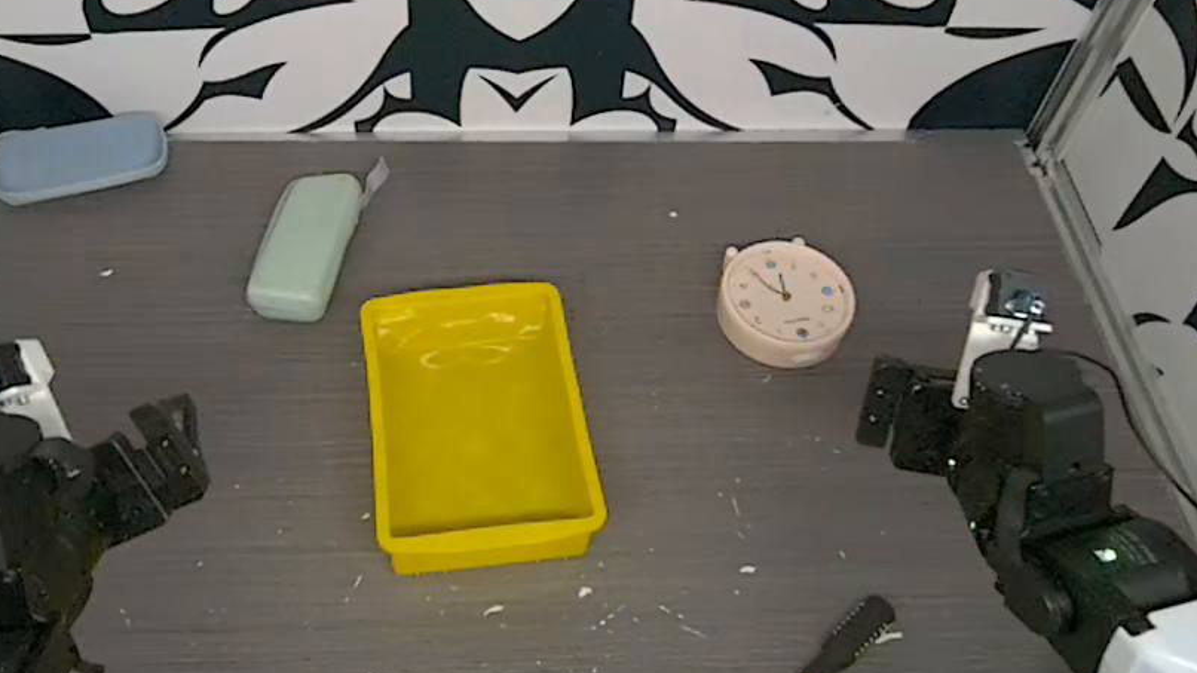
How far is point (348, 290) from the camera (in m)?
1.09
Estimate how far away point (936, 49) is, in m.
1.20
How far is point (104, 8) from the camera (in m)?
1.15
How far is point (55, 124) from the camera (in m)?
1.23
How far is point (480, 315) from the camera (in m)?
1.05
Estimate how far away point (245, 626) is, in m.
0.90
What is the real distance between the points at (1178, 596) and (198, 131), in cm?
100.8
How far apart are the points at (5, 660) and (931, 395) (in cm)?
56.4
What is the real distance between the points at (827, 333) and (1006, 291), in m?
0.34
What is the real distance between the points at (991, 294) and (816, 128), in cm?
58.8
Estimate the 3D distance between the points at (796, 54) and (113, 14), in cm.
71.7
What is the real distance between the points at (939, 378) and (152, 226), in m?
0.78
